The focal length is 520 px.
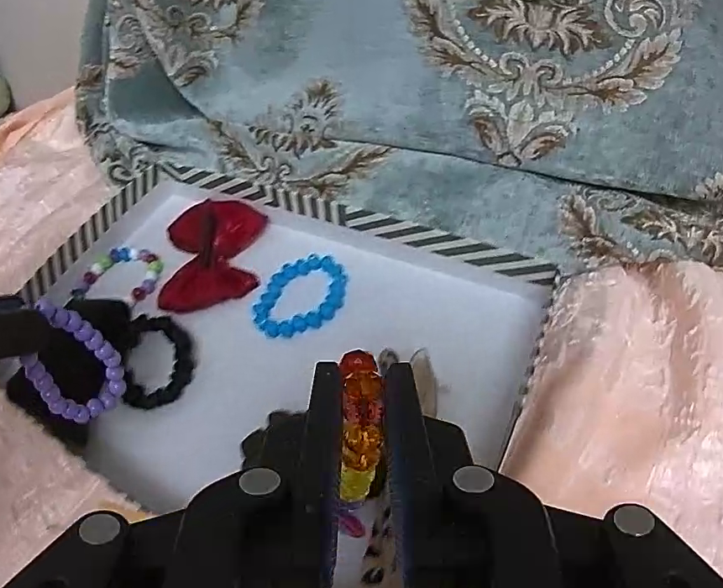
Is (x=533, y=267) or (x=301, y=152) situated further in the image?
(x=301, y=152)

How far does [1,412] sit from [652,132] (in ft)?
1.620

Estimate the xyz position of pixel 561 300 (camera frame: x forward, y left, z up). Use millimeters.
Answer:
(315, -128, -6)

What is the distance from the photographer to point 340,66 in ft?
1.286

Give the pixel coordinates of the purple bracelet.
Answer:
[73,363]

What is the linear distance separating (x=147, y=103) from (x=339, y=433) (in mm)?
483

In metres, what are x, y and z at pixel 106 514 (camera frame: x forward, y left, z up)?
(0.070, 0.040, -0.036)

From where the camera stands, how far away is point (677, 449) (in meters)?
0.236

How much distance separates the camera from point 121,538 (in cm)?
6.6

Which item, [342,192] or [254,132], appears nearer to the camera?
[342,192]

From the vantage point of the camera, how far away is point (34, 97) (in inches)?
26.46

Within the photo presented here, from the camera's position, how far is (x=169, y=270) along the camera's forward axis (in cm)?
36.5

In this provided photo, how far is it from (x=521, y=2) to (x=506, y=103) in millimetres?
76

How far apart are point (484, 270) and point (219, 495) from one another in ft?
0.881

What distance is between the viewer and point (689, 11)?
0.836 feet

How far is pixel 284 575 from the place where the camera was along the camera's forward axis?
0.226ft

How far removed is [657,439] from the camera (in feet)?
0.813
